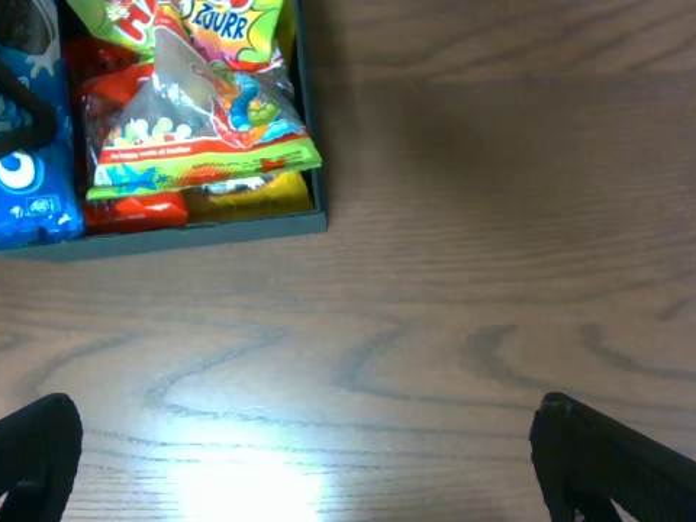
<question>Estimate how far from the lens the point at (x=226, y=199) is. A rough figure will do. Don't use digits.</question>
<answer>Thirty centimetres.</answer>
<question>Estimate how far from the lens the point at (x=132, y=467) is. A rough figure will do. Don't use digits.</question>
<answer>Thirty-two centimetres.</answer>
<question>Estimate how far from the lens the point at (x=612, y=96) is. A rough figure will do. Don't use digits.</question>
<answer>Thirty-six centimetres.</answer>
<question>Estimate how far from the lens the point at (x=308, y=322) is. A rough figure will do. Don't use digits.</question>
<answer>Thirty-four centimetres.</answer>
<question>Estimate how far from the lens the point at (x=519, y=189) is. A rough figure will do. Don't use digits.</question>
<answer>Thirty-five centimetres.</answer>
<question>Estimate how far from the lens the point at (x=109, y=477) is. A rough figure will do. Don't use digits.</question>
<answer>Thirty-two centimetres.</answer>
